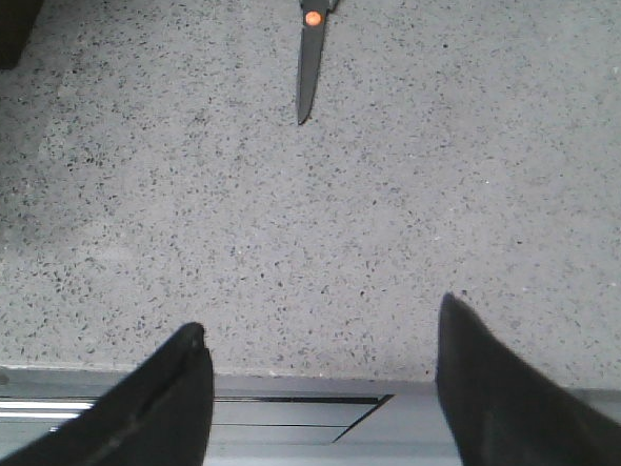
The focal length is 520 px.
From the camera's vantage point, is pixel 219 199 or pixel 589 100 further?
pixel 589 100

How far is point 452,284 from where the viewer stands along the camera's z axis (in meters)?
0.27

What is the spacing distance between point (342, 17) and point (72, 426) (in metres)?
0.33

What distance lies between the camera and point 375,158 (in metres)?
0.30

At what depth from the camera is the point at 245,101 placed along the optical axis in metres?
0.31

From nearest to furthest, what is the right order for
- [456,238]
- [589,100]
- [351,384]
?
[351,384] → [456,238] → [589,100]

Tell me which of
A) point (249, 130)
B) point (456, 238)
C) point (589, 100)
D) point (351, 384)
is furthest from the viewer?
point (589, 100)

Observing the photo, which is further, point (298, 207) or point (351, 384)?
point (298, 207)

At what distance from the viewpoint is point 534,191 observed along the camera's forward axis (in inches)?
11.63

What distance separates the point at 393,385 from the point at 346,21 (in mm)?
236

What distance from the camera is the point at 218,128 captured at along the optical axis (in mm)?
301

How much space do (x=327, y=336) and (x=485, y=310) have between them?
0.08 m

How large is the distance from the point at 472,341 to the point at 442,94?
25.5 cm

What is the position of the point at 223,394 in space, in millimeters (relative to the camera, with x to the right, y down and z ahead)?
(-43, 80, 260)

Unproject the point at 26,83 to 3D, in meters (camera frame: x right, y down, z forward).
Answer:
(-0.166, -0.088, 0.306)

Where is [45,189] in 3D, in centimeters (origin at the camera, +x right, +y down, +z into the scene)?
(-14.0, -2.3, 27.8)

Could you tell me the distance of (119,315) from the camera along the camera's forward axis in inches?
9.94

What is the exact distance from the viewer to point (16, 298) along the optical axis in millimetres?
253

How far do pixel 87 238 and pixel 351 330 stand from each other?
14.1cm

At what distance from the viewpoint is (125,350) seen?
24.6cm

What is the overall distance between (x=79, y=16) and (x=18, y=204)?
13.6cm

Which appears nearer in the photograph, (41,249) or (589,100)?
(41,249)

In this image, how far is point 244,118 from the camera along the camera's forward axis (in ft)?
1.00
